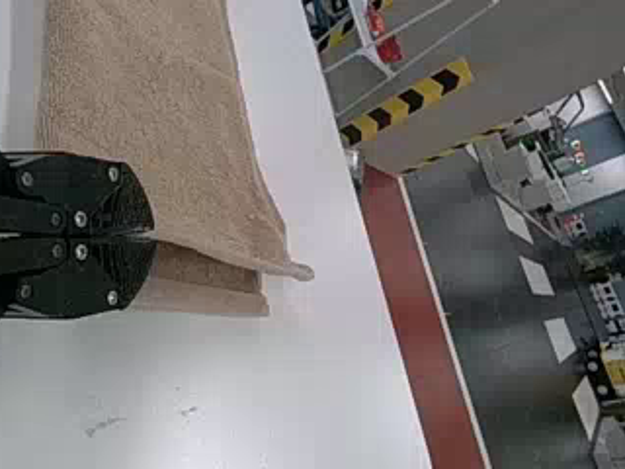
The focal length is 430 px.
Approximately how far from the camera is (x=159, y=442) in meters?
0.217

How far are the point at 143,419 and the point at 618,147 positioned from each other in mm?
14900

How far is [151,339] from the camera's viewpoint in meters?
0.236

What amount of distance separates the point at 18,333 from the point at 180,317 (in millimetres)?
89

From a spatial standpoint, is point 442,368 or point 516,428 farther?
point 516,428

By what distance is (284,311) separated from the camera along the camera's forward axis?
1.103ft

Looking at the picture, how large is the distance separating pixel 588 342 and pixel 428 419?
27.408 ft

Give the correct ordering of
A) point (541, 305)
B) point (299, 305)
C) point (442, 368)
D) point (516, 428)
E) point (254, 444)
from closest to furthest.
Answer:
point (254, 444)
point (299, 305)
point (442, 368)
point (516, 428)
point (541, 305)

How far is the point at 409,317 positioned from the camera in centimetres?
250.5

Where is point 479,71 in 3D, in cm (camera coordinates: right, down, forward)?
(79.8, -78.3, 205.0)

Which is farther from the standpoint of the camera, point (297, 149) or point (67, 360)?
point (297, 149)

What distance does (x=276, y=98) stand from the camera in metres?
0.448

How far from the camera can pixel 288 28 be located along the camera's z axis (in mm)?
541

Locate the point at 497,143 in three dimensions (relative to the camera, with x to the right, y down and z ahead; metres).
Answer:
(2.806, -1.388, 6.545)

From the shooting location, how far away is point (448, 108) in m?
2.310

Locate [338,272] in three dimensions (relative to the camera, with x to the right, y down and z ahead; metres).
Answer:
(0.025, 0.037, 0.420)

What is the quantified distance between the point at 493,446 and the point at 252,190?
3130mm

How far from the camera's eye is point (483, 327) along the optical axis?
3.594 meters

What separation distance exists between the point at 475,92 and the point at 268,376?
2.268m

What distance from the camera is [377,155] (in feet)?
8.755

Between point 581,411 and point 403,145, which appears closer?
point 403,145

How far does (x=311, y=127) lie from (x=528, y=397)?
431.1 cm

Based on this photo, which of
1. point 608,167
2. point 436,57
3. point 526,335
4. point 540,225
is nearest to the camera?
point 436,57
